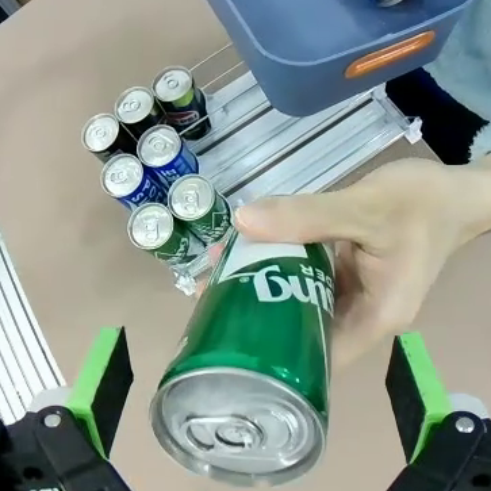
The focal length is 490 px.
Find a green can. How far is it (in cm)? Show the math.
Position in the image: (162, 236)
Endpoints: (148, 252), (178, 220)
Apparent span = √((178 - 148)² + (252 - 220)²) = 44 px
Physical span ≈ 4.6 cm
Depth = focal length × physical span / apparent span = 490 × 4.6 / 44 = 51.2 cm
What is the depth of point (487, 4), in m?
0.443
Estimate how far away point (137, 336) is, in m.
0.621
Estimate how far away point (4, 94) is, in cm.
78.9
